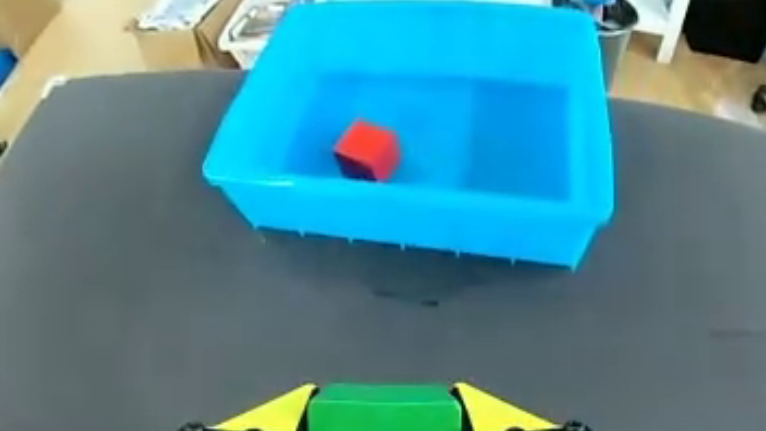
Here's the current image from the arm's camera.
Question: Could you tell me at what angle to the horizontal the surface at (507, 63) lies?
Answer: 85°

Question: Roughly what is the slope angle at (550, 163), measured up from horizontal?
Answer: 5°

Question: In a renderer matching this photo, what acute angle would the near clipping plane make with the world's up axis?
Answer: 58°

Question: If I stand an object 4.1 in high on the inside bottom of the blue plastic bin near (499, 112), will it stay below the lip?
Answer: No

